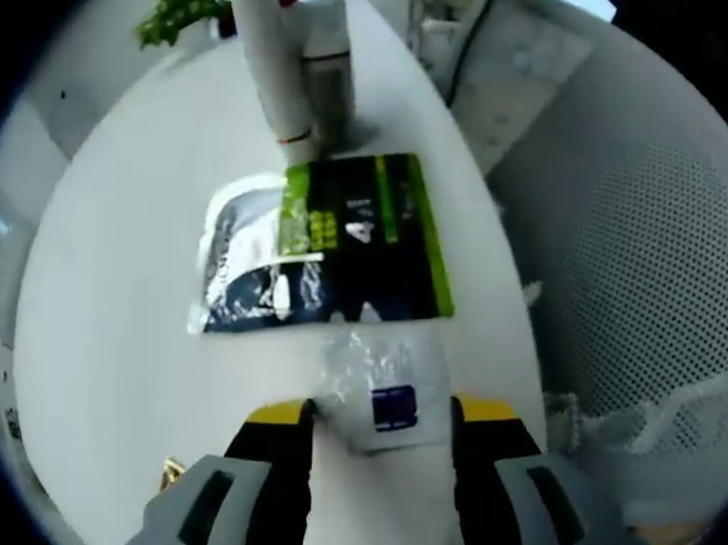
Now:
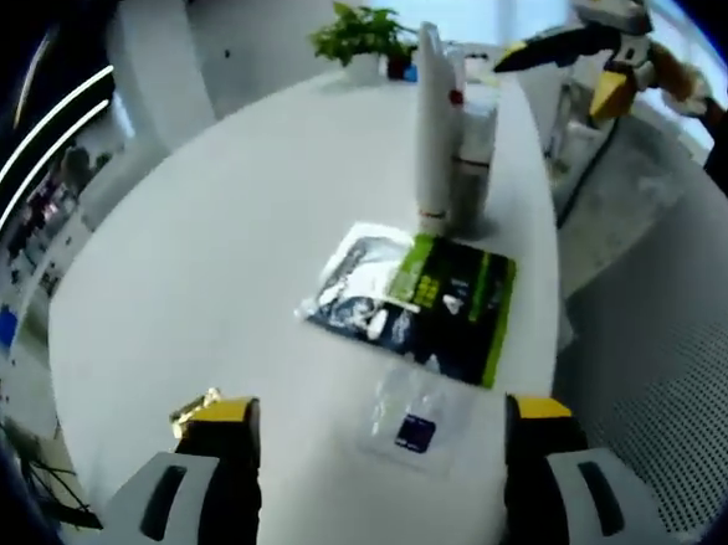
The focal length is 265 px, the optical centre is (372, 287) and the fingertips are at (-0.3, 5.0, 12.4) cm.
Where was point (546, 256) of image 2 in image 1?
[447, 136]
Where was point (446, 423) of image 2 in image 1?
[423, 379]
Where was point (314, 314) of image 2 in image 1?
[209, 320]
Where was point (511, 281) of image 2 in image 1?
[419, 176]
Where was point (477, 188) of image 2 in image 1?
[340, 86]
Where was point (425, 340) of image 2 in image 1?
[347, 290]
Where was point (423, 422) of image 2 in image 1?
[395, 391]
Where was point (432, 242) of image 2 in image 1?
[308, 170]
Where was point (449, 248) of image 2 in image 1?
[329, 168]
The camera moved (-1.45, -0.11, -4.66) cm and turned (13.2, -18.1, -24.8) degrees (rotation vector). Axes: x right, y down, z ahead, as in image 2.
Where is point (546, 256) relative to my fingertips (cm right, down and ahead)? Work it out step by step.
Same point in image 1: (447, 136)
Lens distortion: too large to triangulate
Depth ≈ 21.2 cm
Right of the camera ≈ 16.6 cm
Down from the camera ≈ -3.0 cm
Offset = (right, down, depth) − fingertips = (16.6, -3.0, 21.2) − (-0.3, 5.0, 12.4) = (16.9, -8.0, 8.8) cm
Would the fingertips close on that exact spot? no
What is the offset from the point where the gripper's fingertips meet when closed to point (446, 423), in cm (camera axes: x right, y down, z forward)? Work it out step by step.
Same point in image 1: (423, 379)
Lens distortion: too large to triangulate
Depth ≈ 14.7 cm
Right of the camera ≈ 4.7 cm
Down from the camera ≈ 8.7 cm
Offset = (right, down, depth) − fingertips = (4.7, 8.7, 14.7) − (-0.3, 5.0, 12.4) = (5.0, 3.7, 2.3) cm
Would the fingertips close on that exact spot? no
